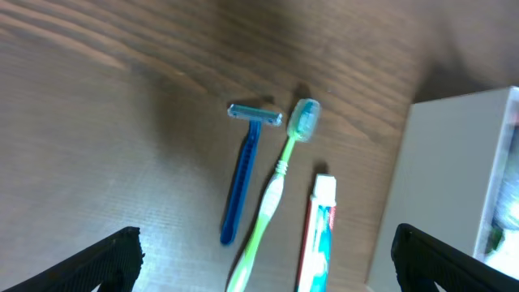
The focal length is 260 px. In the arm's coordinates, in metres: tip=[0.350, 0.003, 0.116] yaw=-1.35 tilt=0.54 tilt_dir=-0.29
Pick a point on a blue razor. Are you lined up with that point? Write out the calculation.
Blue razor: pixel (258, 117)
Spot straight below the gripper: (216, 187)
Gap right in the picture ≈ 0.029 m
Gap up in the picture ≈ 0.058 m
Picture right, in the arm's axes = (cos(yaw), sin(yaw)) = (cos(-1.35), sin(-1.35)) = (0.219, -0.976)
Picture up, in the arm's axes = (-sin(yaw), cos(yaw)) = (0.976, 0.219)
Move = gap right × picture right + gap up × picture up = 0.029 × (0.219, -0.976) + 0.058 × (0.976, 0.219) = (0.063, -0.016) m
Target = tip + move = (0.350, 0.003) + (0.063, -0.016) = (0.413, -0.013) m
Distance to move = √(0.063² + (-0.016)²) = 0.065 m
Lined up (within 0.02 m)? 0.065 ≥ 0.02, so no
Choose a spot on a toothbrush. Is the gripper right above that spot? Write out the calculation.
Toothbrush: pixel (305, 114)
Spot straight below the gripper: (216, 187)
Gap right in the picture ≈ 0.068 m
Gap up in the picture ≈ 0.061 m
Picture right, in the arm's axes = (cos(yaw), sin(yaw)) = (cos(-1.35), sin(-1.35)) = (0.219, -0.976)
Picture up, in the arm's axes = (-sin(yaw), cos(yaw)) = (0.976, 0.219)
Move = gap right × picture right + gap up × picture up = 0.068 × (0.219, -0.976) + 0.061 × (0.976, 0.219) = (0.074, -0.053) m
Target = tip + move = (0.350, 0.003) + (0.074, -0.053) = (0.424, -0.050) m
Distance to move = √(0.074² + (-0.053)²) = 0.091 m
Lined up (within 0.02 m)? 0.091 ≥ 0.02, so no
